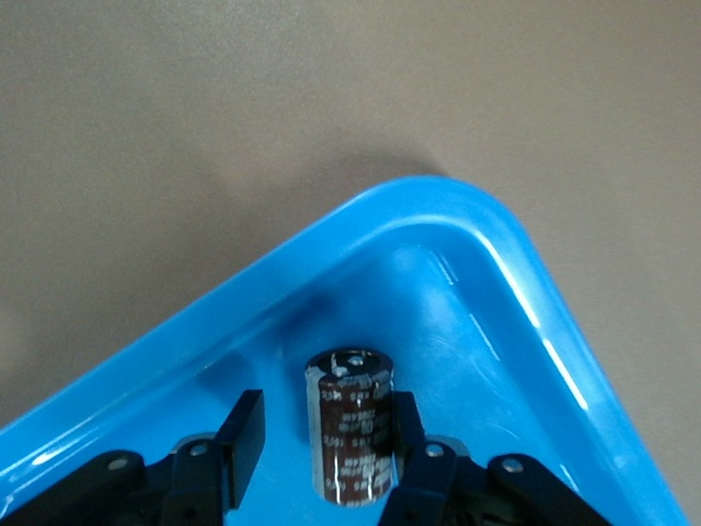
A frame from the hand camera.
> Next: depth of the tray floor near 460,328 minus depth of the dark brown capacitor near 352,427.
2.6 centimeters
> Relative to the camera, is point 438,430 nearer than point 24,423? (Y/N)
N
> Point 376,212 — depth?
12.2 centimeters
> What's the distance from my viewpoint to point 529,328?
13.2 centimeters
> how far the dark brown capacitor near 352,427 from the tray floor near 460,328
5.6 centimeters
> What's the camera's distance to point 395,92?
14.5 centimeters
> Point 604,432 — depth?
13.5 centimeters
